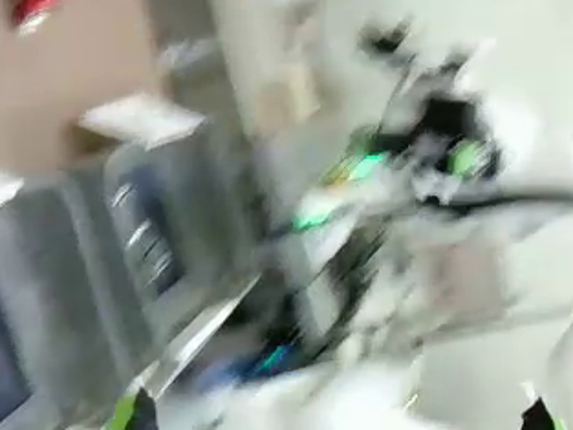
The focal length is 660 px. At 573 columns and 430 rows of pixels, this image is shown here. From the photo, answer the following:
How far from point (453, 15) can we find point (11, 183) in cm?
221.8

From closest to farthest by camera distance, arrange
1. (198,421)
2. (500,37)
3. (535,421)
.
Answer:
(535,421) < (198,421) < (500,37)

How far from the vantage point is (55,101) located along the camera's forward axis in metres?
0.68

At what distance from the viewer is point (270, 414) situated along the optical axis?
780mm

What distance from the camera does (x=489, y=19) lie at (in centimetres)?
235.1

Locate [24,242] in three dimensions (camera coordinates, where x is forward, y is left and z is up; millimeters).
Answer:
(547, 227, -22)

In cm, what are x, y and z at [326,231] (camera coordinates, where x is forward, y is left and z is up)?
(173.4, -10.5, -4.2)

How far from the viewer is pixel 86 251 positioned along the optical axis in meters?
0.55

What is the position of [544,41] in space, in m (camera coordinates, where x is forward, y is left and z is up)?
(2.308, -0.962, 0.659)

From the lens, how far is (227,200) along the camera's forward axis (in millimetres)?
831

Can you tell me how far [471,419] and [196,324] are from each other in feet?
7.64

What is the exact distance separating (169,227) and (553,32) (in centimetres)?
198.2

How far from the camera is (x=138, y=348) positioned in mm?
604

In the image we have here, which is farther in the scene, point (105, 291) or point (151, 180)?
point (151, 180)

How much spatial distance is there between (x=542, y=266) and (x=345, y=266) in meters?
1.07

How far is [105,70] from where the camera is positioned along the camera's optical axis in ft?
2.53

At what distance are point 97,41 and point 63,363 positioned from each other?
1.307 feet

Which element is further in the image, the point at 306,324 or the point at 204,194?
the point at 306,324

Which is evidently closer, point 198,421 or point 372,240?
point 198,421

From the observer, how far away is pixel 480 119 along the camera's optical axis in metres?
0.69

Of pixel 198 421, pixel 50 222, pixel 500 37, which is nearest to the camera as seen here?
pixel 50 222

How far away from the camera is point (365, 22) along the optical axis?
249.0cm

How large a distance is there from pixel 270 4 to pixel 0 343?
1.39 m
